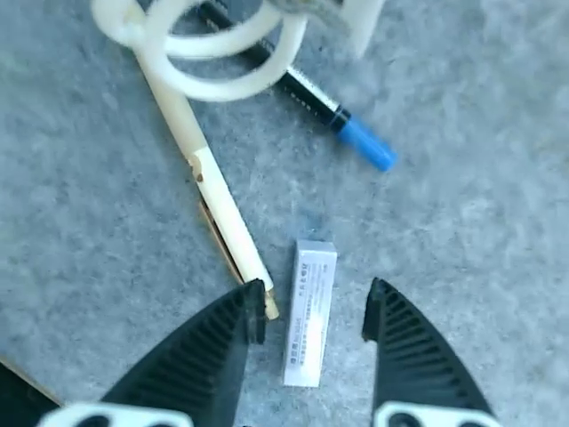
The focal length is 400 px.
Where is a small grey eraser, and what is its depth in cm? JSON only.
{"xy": [310, 313], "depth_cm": 16.8}
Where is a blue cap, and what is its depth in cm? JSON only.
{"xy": [367, 146], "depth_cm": 16.2}
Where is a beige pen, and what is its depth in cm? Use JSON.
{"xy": [206, 190], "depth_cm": 16.3}
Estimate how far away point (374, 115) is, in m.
0.168
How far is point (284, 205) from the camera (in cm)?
17.4
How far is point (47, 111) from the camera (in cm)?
16.7
